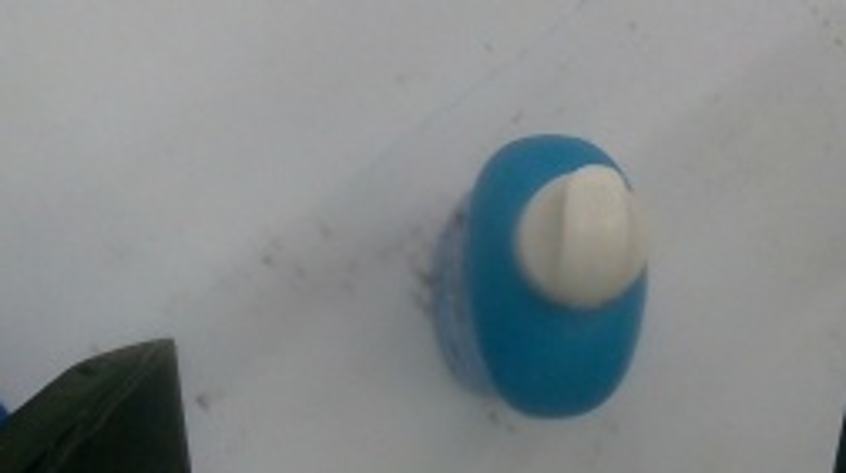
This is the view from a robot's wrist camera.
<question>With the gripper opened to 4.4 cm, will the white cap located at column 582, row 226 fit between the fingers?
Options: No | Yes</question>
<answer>Yes</answer>
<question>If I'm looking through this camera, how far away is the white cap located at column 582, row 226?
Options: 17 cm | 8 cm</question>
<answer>17 cm</answer>
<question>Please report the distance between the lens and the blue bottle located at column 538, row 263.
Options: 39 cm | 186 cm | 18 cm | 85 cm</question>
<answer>18 cm</answer>
